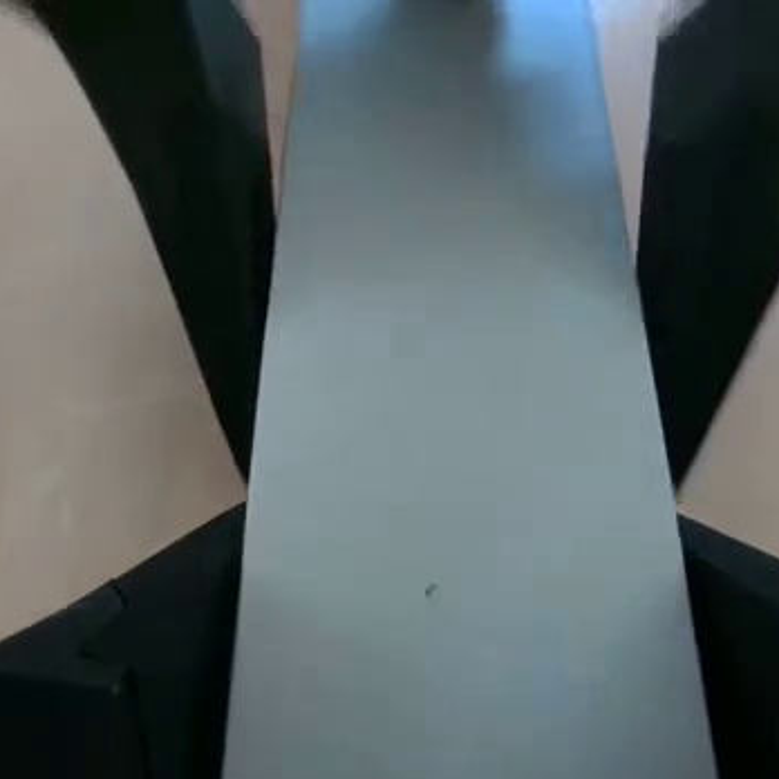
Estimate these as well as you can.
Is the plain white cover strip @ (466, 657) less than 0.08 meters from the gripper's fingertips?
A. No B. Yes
B
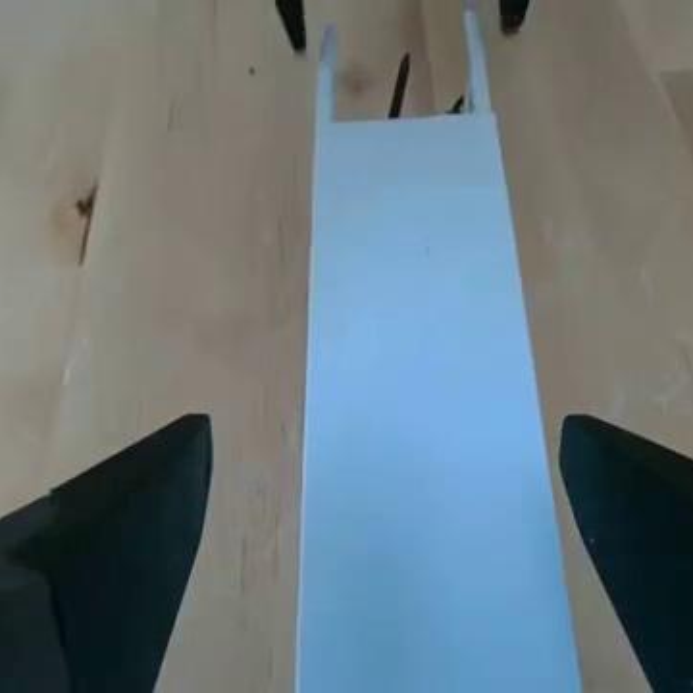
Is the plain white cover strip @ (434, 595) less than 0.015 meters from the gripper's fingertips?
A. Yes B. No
B
